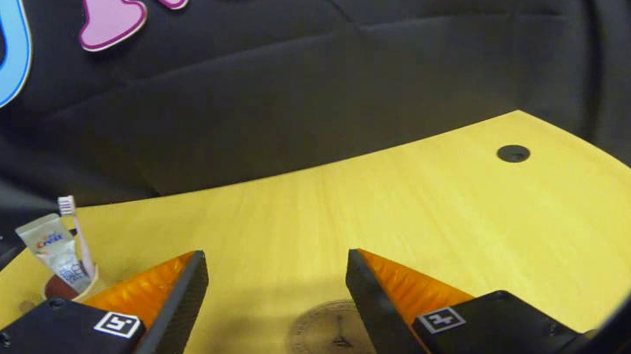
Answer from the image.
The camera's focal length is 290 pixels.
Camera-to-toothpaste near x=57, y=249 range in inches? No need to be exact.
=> 6 inches
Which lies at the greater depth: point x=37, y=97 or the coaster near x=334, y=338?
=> Point x=37, y=97
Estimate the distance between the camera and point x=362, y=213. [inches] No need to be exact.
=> 14 inches
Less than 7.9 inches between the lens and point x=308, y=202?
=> Nope
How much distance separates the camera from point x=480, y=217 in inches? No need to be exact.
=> 11 inches
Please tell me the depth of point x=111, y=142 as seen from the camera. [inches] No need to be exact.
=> 16 inches
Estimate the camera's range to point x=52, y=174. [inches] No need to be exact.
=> 17 inches
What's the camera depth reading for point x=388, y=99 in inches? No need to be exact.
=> 16 inches
